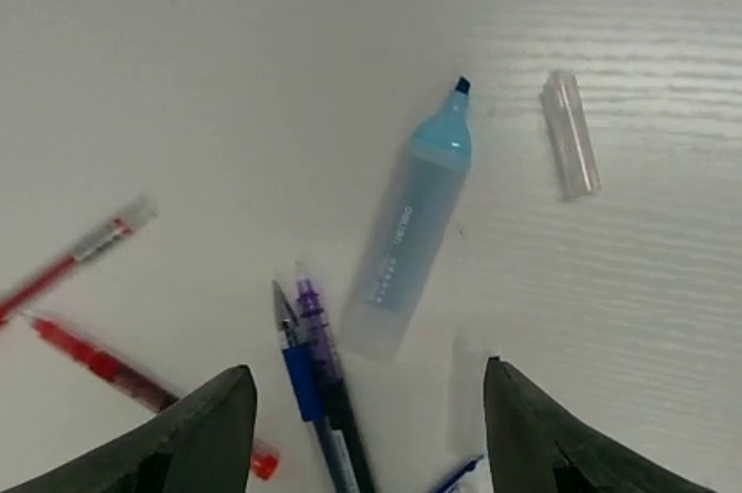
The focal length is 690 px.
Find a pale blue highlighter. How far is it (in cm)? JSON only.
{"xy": [433, 167], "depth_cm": 24.1}
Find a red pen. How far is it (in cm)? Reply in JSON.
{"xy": [136, 214], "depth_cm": 27.4}
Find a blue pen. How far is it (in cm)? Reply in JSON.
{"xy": [294, 349], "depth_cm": 26.1}
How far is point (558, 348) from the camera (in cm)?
25.3
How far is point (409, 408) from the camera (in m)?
0.265
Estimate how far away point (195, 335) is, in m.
0.275
